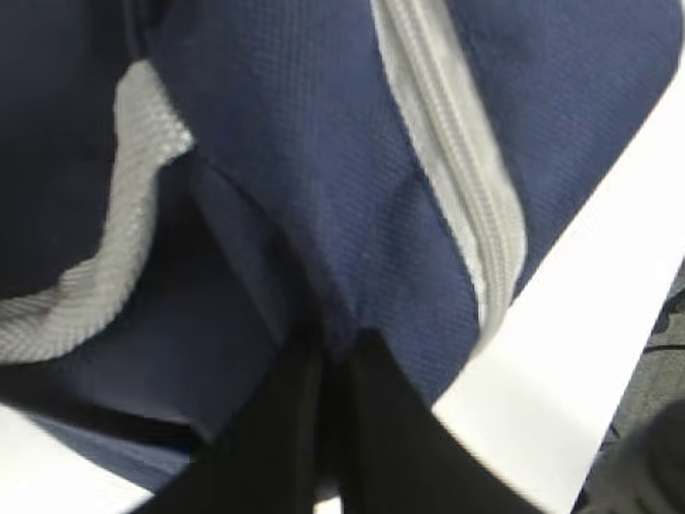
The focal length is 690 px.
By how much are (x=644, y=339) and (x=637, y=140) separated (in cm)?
12.0

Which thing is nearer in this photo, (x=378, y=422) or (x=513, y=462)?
(x=378, y=422)

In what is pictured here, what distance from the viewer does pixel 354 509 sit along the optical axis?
92mm

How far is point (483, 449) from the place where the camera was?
344mm

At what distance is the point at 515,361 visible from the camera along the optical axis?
0.361 meters

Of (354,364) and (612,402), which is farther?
(612,402)

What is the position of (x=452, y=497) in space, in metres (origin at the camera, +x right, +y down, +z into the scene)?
(0.011, 0.024, 0.071)

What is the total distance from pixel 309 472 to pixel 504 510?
22mm

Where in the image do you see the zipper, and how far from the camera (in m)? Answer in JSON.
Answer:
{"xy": [453, 160], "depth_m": 0.149}

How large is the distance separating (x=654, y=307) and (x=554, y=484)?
126 millimetres

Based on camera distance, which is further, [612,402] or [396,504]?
[612,402]

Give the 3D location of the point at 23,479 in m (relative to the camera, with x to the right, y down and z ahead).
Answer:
(-0.113, 0.078, 0.248)

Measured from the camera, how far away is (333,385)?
0.110 m

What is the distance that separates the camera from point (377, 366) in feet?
0.340

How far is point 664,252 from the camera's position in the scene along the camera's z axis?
42.7 centimetres

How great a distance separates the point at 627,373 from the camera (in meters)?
0.397

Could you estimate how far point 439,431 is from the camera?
0.287 feet
